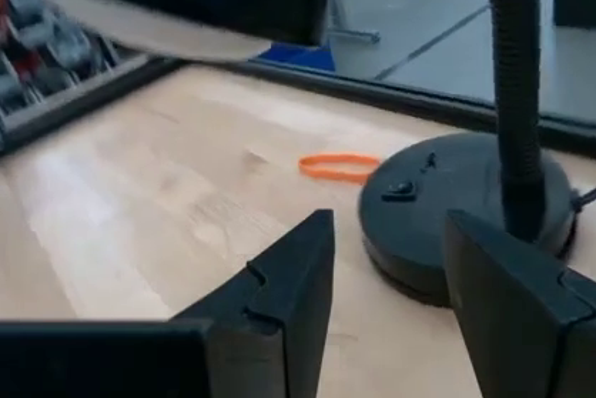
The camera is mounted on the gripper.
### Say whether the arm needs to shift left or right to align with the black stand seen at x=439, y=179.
right

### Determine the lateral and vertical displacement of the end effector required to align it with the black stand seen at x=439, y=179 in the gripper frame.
right 5.0 cm, then down 6.4 cm

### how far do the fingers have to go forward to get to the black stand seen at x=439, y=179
16.8 cm

